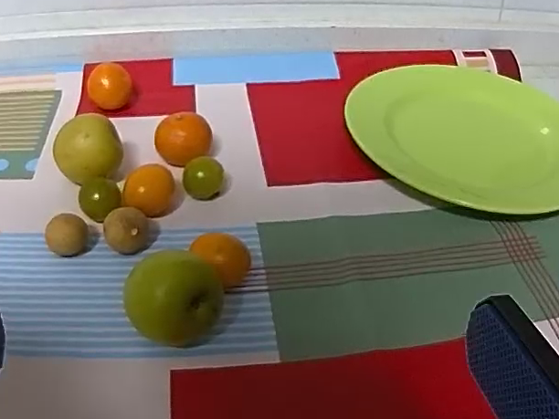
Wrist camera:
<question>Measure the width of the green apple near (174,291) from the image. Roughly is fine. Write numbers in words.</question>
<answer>five centimetres</answer>
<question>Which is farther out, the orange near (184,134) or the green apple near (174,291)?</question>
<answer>the orange</answer>
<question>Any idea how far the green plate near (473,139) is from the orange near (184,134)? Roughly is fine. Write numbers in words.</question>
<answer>twenty-four centimetres</answer>
